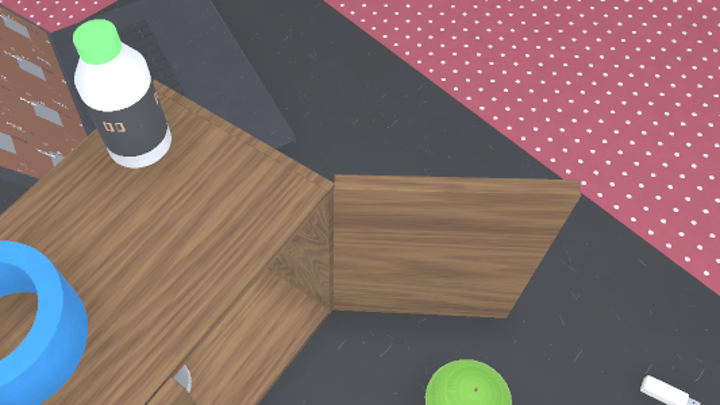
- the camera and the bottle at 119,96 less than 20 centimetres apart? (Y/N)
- N
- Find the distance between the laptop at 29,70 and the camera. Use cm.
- 77.5 centimetres
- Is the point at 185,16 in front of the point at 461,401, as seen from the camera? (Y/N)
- N
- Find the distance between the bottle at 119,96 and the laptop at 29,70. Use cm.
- 44.1 centimetres
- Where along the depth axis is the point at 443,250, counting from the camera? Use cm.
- 57.1 centimetres
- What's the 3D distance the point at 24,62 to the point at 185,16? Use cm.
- 24.6 centimetres
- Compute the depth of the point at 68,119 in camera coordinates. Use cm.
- 77.6 centimetres
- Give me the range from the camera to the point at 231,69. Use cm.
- 86.9 centimetres
